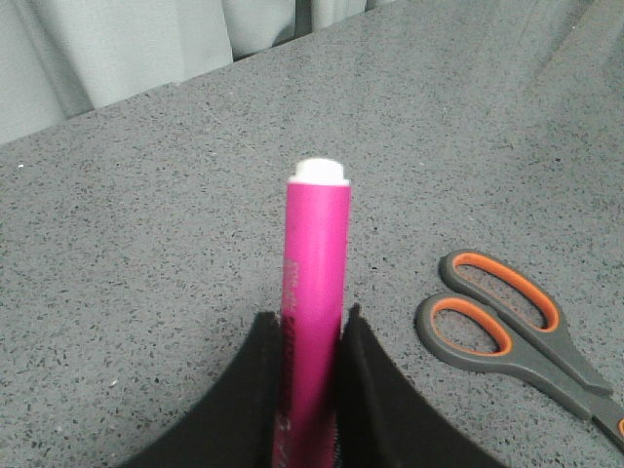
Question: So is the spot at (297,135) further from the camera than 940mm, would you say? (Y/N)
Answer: N

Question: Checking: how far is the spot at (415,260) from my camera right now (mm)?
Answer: About 302mm from the camera.

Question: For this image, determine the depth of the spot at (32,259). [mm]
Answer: Approximately 275mm.

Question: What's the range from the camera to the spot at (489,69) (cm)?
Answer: Looks like 46.8cm.

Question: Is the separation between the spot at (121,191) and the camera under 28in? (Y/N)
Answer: Y

